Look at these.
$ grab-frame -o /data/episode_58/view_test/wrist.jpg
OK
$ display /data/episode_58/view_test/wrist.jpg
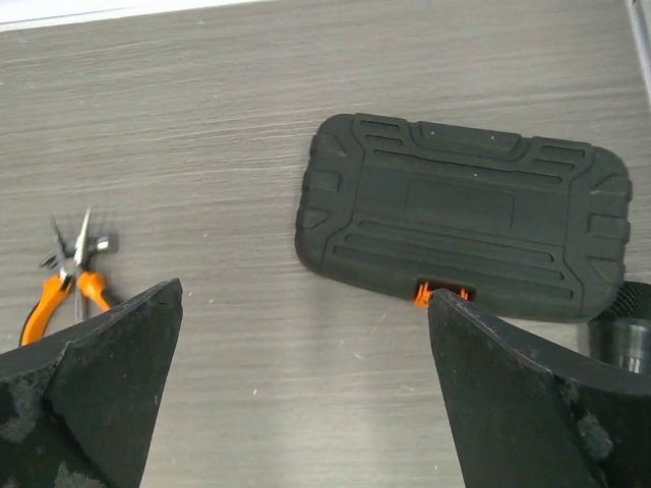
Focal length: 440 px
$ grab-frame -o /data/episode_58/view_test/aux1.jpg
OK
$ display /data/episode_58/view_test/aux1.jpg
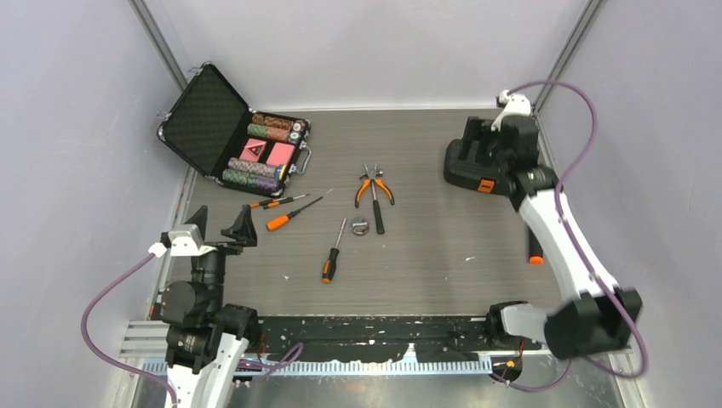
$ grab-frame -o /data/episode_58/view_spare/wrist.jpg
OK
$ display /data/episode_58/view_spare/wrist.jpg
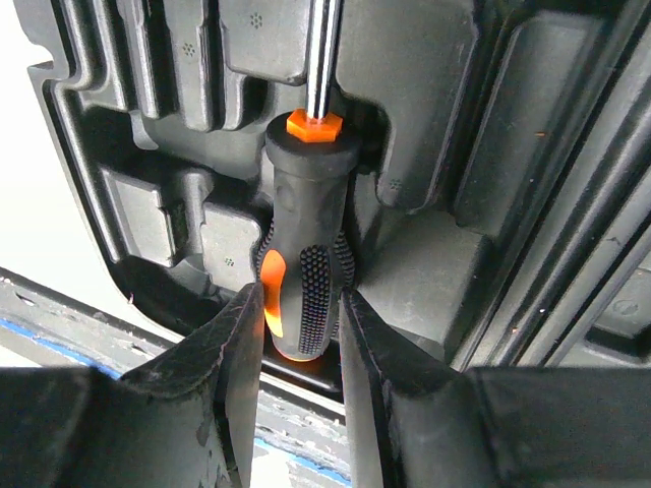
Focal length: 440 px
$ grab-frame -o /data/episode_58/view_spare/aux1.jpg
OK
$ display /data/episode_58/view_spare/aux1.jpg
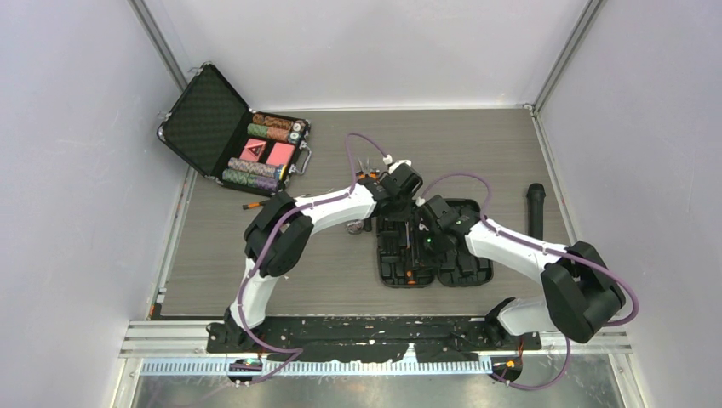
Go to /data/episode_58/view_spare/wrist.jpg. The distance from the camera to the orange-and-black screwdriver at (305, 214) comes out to 11.5 cm.
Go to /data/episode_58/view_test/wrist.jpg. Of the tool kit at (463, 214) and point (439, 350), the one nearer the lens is point (439, 350).
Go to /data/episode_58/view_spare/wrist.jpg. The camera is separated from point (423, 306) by 14.8 cm.
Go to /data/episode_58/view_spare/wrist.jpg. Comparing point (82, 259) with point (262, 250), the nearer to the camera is point (262, 250).
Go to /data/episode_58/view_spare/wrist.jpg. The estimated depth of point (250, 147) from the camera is 13.1 cm.
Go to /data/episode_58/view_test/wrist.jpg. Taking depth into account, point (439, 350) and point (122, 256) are 37.5 cm apart.
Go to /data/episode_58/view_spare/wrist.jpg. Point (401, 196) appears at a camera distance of 10.5 cm.
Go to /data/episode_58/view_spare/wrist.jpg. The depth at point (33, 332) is 32.3 cm.
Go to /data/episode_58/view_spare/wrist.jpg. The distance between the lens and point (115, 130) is 14.0 cm.
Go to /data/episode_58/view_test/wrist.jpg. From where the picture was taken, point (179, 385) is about 39.0 cm away.
